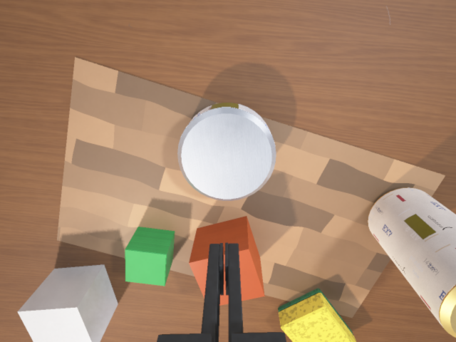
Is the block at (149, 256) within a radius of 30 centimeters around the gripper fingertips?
Yes
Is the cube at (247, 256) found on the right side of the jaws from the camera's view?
Yes
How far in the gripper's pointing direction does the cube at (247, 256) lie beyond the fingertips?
About 10.6 centimeters, forward only.
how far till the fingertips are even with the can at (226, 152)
12.9 centimeters in the pointing direction.
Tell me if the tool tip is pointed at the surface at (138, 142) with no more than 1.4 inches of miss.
No
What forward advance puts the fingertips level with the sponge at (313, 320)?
It's 13.0 centimeters.
